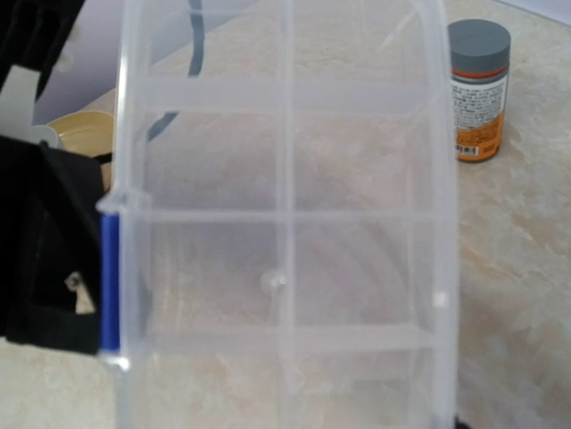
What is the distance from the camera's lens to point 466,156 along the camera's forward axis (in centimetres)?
36.1

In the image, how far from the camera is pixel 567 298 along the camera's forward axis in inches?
10.79

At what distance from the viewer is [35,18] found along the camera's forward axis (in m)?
0.121

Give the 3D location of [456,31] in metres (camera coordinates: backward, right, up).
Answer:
(-0.308, 0.129, 0.134)

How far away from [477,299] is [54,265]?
26.1 cm

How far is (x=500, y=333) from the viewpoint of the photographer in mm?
273

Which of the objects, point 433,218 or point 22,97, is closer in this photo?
point 433,218

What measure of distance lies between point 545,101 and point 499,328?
0.794ft

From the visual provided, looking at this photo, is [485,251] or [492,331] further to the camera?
[485,251]

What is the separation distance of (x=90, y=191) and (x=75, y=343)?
45 mm

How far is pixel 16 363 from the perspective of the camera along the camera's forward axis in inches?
13.69

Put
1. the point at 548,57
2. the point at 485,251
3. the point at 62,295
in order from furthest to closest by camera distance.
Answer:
the point at 548,57
the point at 485,251
the point at 62,295

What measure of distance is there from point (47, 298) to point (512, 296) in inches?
10.94

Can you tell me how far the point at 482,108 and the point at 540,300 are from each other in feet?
0.473

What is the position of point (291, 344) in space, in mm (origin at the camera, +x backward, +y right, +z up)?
(-61, 1, -18)

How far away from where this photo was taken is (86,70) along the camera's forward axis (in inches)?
23.57

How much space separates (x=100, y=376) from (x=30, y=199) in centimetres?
22.9

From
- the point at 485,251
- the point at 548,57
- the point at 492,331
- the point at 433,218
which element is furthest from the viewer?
the point at 548,57

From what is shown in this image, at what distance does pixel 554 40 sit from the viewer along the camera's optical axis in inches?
17.51

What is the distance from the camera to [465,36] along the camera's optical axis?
11.92 inches

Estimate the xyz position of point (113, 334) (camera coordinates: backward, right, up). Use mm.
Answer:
(-89, -34, -25)

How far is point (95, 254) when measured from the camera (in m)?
0.110
